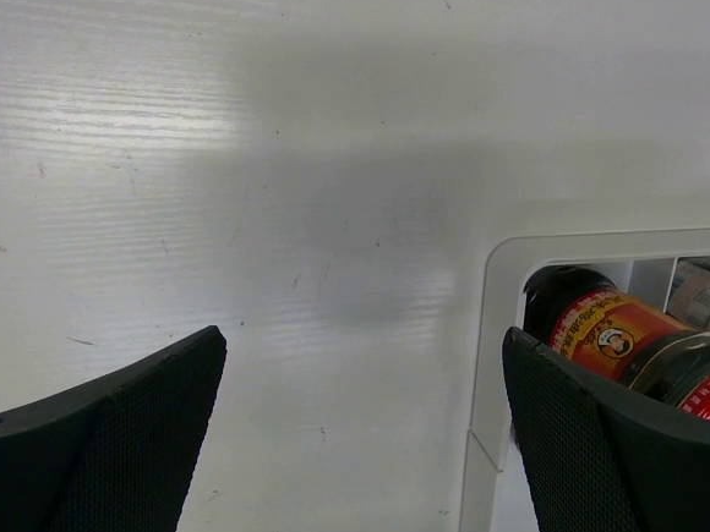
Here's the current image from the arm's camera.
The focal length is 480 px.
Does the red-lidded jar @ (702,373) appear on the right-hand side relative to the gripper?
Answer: yes
